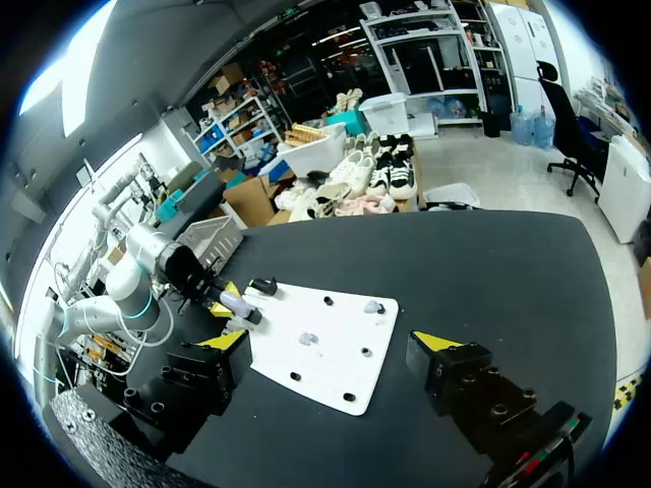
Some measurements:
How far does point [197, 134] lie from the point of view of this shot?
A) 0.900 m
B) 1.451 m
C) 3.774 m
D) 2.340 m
C
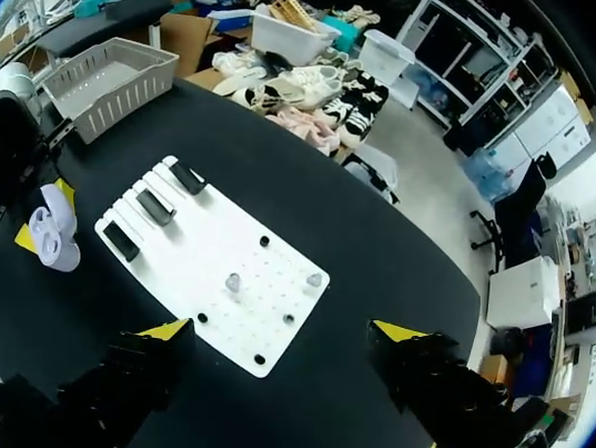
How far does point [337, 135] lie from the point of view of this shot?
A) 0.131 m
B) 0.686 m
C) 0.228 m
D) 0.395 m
B
